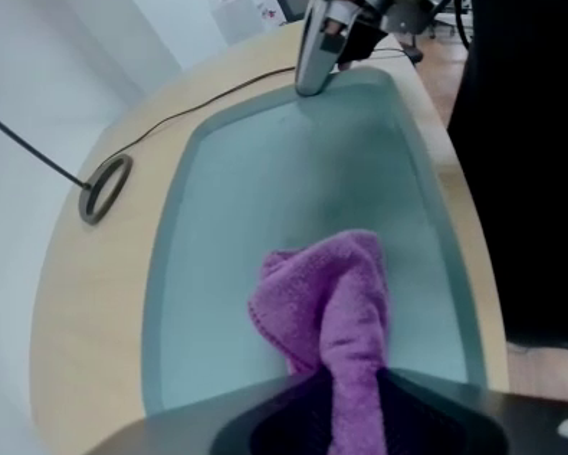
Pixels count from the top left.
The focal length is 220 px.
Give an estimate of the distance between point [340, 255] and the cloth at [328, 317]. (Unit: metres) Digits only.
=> 0.035
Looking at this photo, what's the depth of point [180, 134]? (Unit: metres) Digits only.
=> 0.334
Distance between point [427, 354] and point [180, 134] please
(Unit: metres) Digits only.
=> 0.404
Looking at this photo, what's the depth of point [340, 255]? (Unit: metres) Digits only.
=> 0.117
